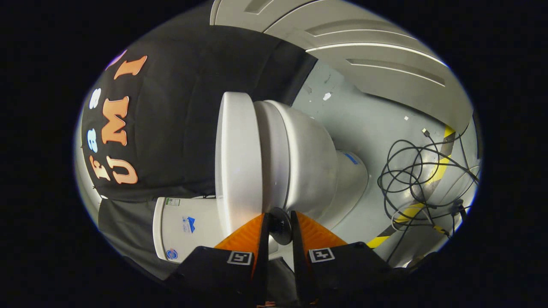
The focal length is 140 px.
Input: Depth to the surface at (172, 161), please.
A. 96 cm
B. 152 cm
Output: A
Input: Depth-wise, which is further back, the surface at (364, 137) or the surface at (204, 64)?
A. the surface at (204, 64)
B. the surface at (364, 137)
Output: A
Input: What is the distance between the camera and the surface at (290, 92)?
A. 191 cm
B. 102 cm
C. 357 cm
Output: B
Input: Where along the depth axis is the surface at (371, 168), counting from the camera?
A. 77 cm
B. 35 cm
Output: B
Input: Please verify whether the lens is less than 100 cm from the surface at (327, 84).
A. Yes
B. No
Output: A
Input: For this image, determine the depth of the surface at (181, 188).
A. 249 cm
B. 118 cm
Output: B
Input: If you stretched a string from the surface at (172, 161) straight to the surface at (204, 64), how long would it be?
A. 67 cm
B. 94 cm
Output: B
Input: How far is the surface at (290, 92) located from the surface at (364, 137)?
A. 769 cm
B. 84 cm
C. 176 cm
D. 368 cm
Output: B
